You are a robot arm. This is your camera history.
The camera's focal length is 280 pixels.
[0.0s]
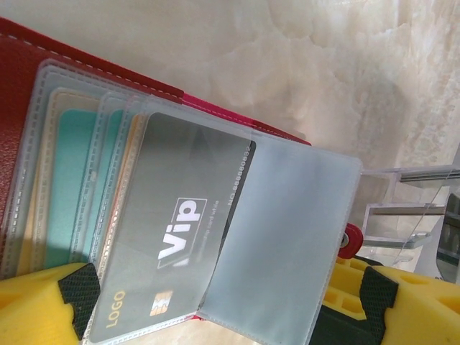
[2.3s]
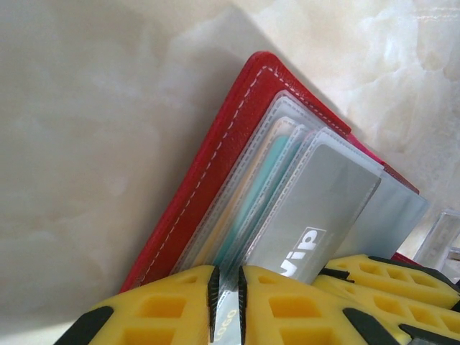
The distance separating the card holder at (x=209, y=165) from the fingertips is 4.4 centimeters.
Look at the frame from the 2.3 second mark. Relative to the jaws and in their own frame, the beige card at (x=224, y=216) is 0.1 centimeters to the left, 2.6 centimeters up and 0.2 centimeters back.
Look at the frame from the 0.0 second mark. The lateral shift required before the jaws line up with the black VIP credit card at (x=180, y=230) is 1.9 centimeters to the left.
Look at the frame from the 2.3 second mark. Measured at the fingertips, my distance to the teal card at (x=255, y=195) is 3.2 centimeters.
